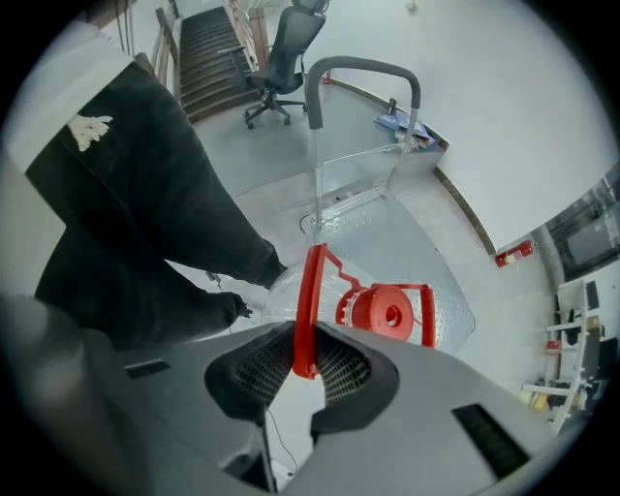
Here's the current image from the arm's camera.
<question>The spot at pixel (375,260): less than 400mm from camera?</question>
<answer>no</answer>
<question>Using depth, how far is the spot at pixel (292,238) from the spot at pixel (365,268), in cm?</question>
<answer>It comes to 51.2cm.</answer>
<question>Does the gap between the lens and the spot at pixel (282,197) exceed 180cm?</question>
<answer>no</answer>
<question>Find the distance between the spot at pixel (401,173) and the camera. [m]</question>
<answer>Close to 1.079m.</answer>
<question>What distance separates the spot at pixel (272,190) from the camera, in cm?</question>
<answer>Somewhere near 81.7cm.</answer>
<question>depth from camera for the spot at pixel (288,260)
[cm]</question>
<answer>Estimated at 92.0cm.</answer>
